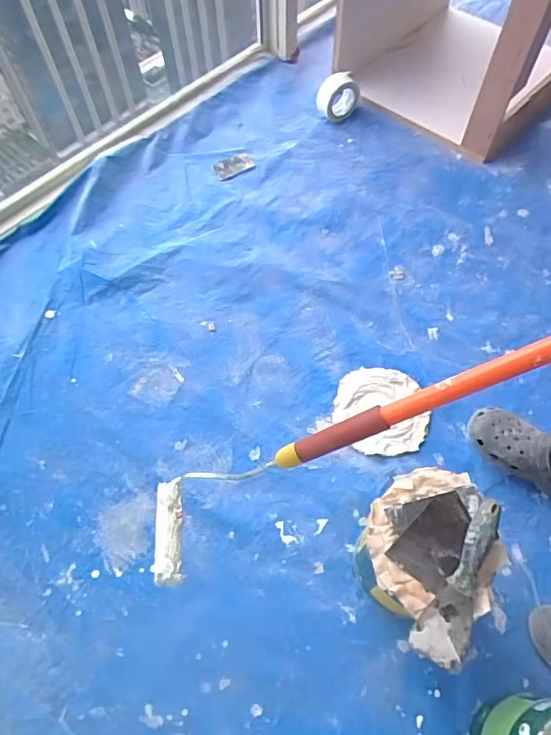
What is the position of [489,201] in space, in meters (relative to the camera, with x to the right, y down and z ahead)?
(0.521, -0.405, 1.193)

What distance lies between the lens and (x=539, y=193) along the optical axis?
47.65 inches

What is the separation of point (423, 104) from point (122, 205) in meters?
1.03

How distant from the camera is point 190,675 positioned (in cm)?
74.9

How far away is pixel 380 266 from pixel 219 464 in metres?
0.57

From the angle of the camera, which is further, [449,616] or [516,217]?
[516,217]

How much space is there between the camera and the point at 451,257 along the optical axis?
112.1 centimetres

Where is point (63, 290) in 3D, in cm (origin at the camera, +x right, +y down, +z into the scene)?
(-47.4, -17.2, 109.7)

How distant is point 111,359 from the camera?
1024 mm

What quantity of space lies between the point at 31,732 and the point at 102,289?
2.624 feet

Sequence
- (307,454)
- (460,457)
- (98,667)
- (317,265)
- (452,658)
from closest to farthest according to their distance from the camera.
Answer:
(307,454) < (452,658) < (98,667) < (460,457) < (317,265)

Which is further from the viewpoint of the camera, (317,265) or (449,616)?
(317,265)

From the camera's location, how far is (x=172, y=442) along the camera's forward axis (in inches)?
36.53

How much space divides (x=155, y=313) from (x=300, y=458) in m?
0.68

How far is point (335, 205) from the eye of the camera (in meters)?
1.21

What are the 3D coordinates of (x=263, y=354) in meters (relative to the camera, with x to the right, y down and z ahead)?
(-0.025, -0.026, 1.015)

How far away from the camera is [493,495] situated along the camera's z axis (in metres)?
0.88

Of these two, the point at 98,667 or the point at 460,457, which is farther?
the point at 460,457

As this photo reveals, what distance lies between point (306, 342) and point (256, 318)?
4.78 inches

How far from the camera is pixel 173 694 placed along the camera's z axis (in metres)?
0.74

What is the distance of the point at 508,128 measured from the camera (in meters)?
1.25

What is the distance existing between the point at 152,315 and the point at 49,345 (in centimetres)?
22.4

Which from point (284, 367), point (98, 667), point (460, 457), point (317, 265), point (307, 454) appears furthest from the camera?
point (317, 265)
